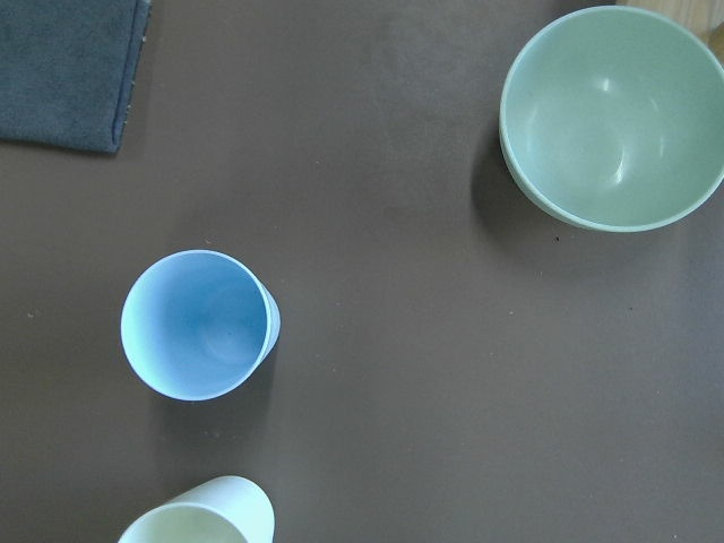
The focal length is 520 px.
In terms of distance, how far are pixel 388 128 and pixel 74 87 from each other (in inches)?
8.57

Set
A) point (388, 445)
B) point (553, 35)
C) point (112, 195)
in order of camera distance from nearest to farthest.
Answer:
point (553, 35) < point (388, 445) < point (112, 195)

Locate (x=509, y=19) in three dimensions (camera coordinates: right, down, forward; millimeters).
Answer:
(102, -175, 365)

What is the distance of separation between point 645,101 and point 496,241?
129 millimetres

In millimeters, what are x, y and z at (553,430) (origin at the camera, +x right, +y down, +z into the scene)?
(122, 103, 336)

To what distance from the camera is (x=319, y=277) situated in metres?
0.350

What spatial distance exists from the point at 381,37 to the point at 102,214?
9.01 inches

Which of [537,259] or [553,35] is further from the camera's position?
[537,259]

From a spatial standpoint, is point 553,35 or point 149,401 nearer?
point 553,35

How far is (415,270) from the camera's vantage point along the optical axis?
34.9 centimetres

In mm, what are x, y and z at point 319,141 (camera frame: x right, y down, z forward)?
(-30, -88, 360)

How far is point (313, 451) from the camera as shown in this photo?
1.112 feet

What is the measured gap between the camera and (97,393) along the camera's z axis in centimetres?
34.7

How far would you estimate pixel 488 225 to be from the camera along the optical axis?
0.350 metres

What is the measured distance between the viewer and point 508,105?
307mm

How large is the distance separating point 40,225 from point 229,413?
0.184m

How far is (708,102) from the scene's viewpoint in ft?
1.004

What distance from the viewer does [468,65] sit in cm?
36.2

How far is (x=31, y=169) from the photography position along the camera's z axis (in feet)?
1.194

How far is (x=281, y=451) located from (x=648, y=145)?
0.309 meters

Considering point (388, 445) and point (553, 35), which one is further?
point (388, 445)

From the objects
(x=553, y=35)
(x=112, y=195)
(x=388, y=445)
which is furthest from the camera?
(x=112, y=195)

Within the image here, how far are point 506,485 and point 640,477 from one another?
85 millimetres
